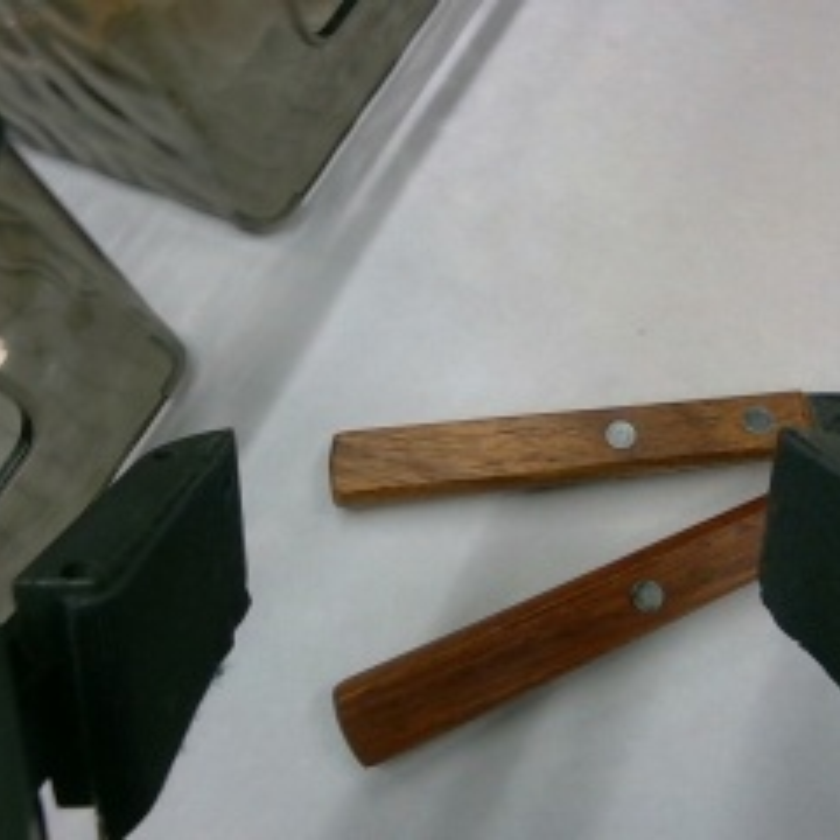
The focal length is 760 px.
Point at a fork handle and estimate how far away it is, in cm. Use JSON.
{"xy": [533, 449], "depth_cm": 15.7}
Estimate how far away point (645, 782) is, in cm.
13.9
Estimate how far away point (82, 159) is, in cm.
21.2
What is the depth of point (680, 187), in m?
0.190
